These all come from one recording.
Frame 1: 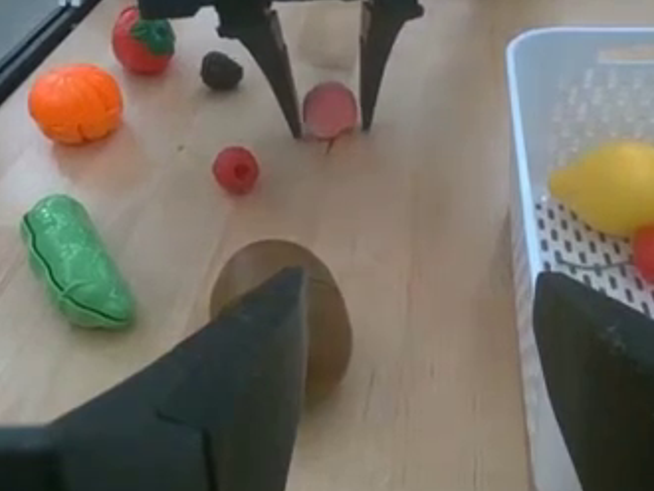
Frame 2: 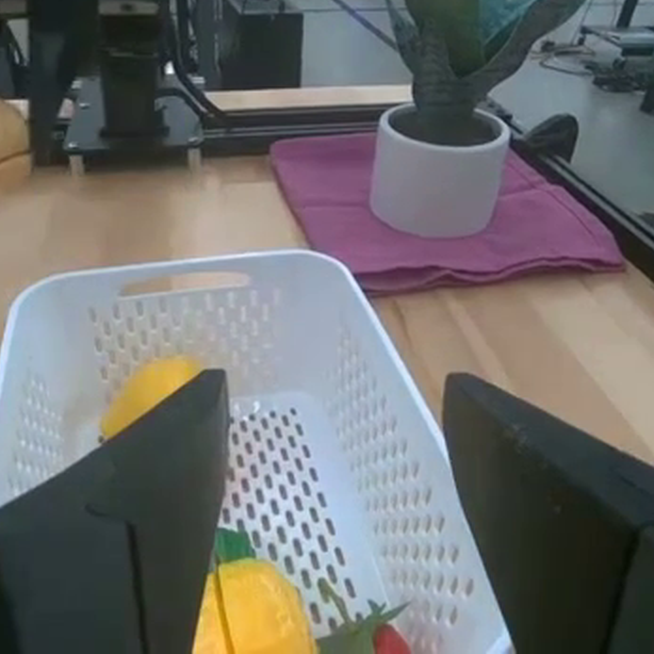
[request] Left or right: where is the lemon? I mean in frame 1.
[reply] right
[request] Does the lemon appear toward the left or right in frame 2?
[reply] left
